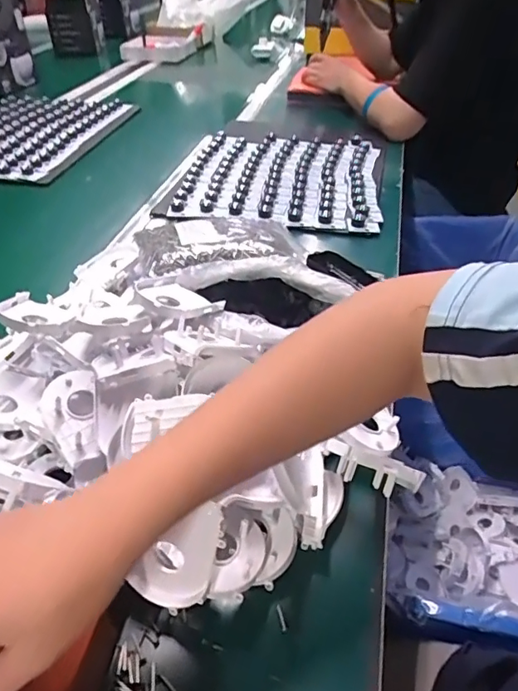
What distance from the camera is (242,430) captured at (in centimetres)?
28.7

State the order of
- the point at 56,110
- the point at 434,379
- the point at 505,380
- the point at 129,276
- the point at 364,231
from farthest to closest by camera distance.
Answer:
the point at 56,110, the point at 364,231, the point at 129,276, the point at 434,379, the point at 505,380

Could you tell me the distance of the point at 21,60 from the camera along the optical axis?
1.307 m

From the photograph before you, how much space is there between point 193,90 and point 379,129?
812 mm

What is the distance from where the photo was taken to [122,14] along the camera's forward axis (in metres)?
1.778

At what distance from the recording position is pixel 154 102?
1.536 meters

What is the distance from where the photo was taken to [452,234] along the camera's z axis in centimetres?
114.7

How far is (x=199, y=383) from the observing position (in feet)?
1.370

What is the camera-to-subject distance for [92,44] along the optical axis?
1.623 meters

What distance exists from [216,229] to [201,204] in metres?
0.151

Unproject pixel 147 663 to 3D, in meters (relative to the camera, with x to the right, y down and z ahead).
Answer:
(-0.074, 0.211, 0.342)

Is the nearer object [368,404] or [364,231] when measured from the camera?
[368,404]

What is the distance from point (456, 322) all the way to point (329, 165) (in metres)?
0.728

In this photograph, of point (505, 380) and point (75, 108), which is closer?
point (505, 380)

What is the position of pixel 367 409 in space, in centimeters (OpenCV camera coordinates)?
(6.7, 3.9, 31.5)

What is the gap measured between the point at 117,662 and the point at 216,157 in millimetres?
821

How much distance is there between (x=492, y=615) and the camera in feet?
1.680

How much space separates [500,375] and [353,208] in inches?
23.56

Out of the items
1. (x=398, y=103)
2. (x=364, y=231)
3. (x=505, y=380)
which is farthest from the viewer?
(x=398, y=103)

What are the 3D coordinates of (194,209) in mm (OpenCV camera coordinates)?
(-102, -216, 817)

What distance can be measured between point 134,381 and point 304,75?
1102 mm

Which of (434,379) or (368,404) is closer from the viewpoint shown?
(434,379)

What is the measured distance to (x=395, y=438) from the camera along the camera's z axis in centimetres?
46.0
